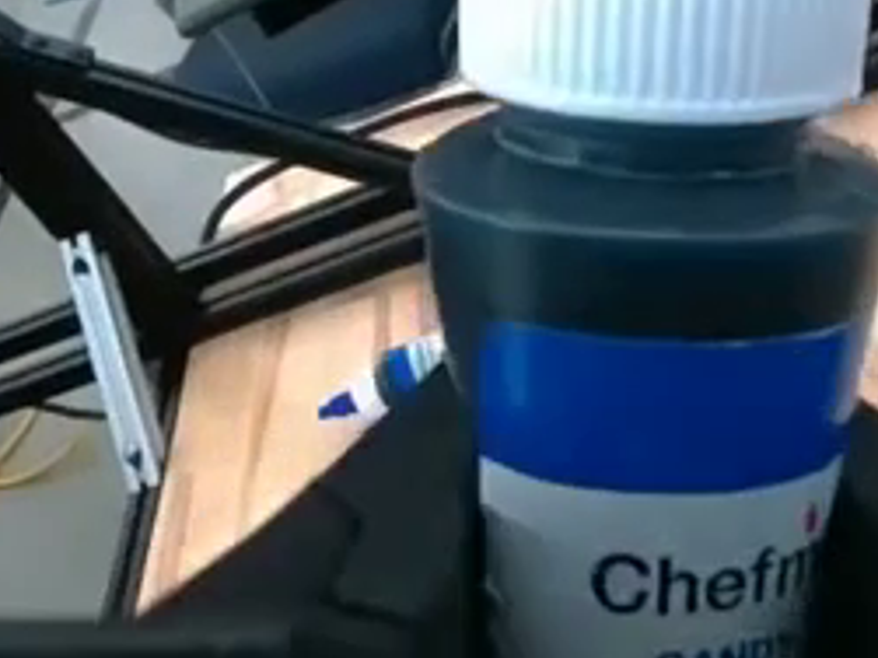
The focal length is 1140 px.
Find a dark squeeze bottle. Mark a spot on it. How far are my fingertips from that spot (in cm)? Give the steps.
Where the fingertips would meet: at (628, 396), depth ≈ 10.9 cm
Dark squeeze bottle: at (659, 218), depth ≈ 6.8 cm
Forward = object depth − fingertip depth = 6.8 − 10.9 = -4.1 cm
Right of the fingertips ≈ -0.2 cm
Down from the fingertips ≈ -1.8 cm
Distance = √(forward² + right² + down²) = √((-4.1)² + (-0.2)² + (-1.8)²) = 4.5 cm
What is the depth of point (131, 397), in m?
0.65
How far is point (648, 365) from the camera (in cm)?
7.0
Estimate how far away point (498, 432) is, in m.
0.08
